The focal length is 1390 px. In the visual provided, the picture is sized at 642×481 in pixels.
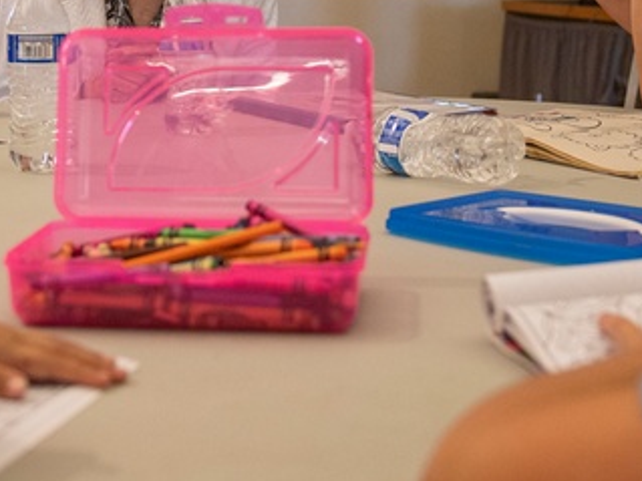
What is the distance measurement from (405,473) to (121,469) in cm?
13

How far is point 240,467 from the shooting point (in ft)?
2.11

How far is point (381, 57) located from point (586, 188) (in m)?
4.95

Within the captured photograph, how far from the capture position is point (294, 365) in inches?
31.6

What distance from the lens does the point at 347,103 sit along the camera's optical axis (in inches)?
48.5

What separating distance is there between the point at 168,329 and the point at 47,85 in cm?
74

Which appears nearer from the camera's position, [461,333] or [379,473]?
[379,473]

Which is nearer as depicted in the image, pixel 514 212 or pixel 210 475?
pixel 210 475

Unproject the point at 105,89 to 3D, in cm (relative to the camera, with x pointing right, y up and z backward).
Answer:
(-20, 14, -125)

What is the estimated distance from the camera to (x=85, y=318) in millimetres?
874

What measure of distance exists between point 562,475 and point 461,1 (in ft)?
19.8

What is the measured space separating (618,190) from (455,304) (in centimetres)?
53

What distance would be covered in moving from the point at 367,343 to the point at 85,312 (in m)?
0.18

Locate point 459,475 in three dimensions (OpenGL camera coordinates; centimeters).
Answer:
(5, -9, -56)

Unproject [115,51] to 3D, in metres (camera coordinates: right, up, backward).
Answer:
(-0.19, 0.18, -1.27)

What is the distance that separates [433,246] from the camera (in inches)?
45.8

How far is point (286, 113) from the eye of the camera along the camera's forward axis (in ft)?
4.13

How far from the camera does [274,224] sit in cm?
97

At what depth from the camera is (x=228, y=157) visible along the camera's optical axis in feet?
4.14

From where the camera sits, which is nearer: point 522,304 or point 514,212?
point 522,304

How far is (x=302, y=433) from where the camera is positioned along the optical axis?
0.69 meters

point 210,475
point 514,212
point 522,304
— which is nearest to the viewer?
point 210,475

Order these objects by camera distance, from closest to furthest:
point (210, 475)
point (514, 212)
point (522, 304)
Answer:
point (210, 475) < point (522, 304) < point (514, 212)
